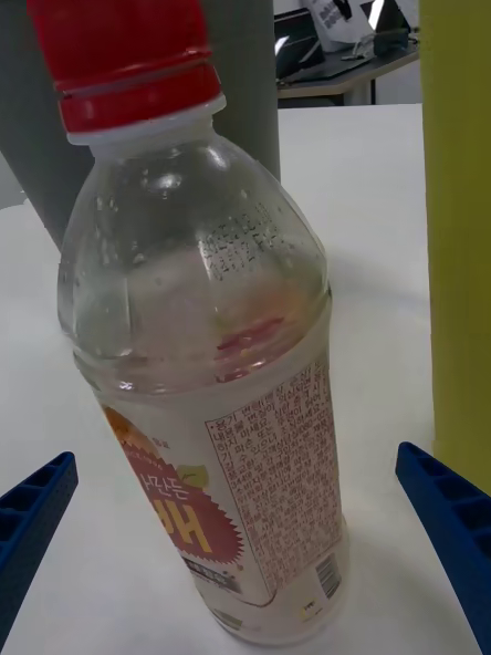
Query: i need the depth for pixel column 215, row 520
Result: 12 cm
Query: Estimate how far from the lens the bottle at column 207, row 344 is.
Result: 9 cm
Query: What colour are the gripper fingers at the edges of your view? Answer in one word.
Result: Blue
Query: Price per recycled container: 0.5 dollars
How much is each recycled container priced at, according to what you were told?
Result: 0.5 dollars
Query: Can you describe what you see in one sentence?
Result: A clear plastic bottle with a screw cap and a printed label stands between my gripper fingers, with a gray object and a yellow-green object nearby and a desk in the background.
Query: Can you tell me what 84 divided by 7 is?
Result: It's 12
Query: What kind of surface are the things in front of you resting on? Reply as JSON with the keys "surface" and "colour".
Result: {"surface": "table", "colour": "white"}
